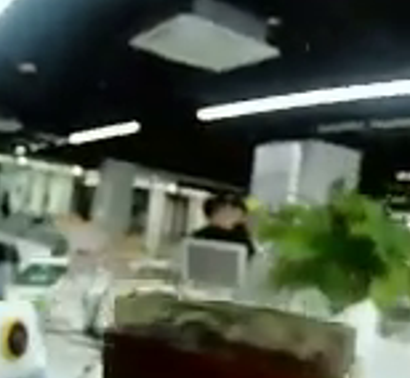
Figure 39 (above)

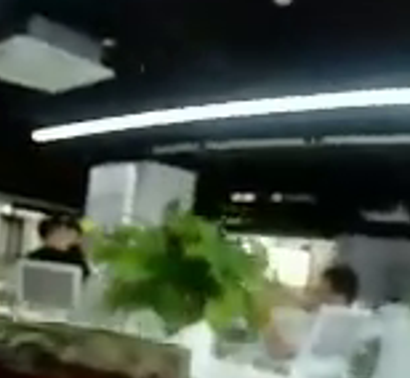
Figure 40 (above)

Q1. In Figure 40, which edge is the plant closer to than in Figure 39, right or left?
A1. Left

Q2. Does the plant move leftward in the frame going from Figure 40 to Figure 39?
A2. No

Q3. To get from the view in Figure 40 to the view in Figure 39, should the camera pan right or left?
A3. Left

